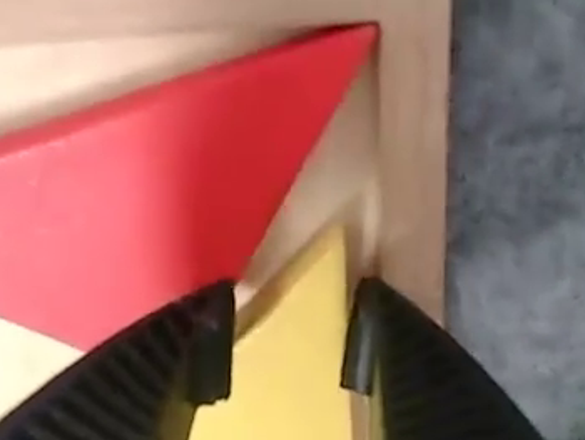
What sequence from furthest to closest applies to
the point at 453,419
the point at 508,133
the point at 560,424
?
the point at 560,424, the point at 508,133, the point at 453,419

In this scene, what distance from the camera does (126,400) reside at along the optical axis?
0.097m

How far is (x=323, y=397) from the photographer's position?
0.423 ft

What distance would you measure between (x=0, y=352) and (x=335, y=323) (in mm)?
62

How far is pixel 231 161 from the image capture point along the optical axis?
4.49 inches

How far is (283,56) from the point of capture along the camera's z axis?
0.345 ft

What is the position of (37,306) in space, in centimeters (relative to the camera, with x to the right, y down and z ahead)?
(-4.2, 1.4, 12.6)

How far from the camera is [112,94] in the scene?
11.4 centimetres

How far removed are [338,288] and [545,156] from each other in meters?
0.038

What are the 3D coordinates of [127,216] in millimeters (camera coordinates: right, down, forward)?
(-26, 0, 118)

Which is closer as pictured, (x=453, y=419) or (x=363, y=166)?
(x=453, y=419)

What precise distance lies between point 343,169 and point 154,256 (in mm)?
33

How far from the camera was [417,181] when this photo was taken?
0.115 meters

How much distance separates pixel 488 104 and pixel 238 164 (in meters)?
0.039

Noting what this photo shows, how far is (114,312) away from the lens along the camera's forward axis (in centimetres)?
12.5

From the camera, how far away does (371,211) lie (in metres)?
0.125

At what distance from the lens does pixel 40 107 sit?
11.5 centimetres

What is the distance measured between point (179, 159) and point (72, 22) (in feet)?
0.082

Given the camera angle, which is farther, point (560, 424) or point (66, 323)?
point (560, 424)

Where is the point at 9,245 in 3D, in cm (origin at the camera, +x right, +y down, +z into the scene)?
(-4.5, 0.4, 12.0)

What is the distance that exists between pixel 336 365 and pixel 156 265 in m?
0.034

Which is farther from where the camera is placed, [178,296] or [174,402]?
[178,296]

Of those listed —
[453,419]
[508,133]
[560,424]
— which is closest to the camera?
[453,419]
